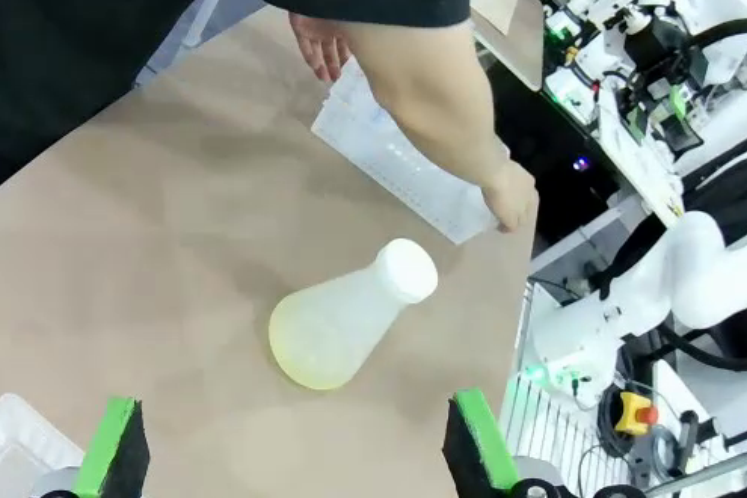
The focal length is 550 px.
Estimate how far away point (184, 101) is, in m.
0.638
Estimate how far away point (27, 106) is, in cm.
45.8
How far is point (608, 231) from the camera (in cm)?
310.5
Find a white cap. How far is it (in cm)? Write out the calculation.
Position in the image: (406, 266)
Edges: (385, 246), (431, 292)
Size in pixels = sqrt((431 - 385)^2 + (292 - 246)^2) = 65 px
True size: about 5.1 cm
Depth = focal length * true size / size in pixels = 550 * 5.1 / 65 = 43.2 cm
